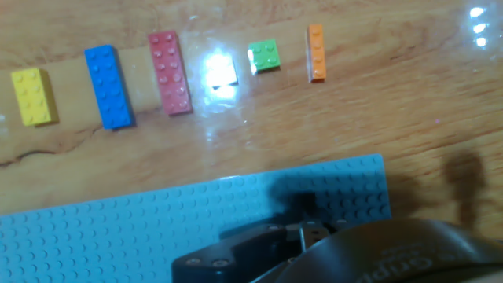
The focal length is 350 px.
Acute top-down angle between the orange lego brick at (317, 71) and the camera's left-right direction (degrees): 86 degrees
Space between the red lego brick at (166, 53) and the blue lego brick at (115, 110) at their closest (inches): 0.7 inches
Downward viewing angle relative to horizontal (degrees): 87 degrees
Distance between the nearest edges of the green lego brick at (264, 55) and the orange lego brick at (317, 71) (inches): 0.7 inches
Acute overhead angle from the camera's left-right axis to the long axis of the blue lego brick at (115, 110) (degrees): 76 degrees
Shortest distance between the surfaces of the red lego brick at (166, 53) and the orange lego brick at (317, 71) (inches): 2.9 inches
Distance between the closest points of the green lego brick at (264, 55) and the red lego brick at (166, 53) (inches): 1.6 inches
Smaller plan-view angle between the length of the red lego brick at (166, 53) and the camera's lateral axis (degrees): 79 degrees
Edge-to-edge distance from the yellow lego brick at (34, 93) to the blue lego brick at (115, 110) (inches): 1.1 inches
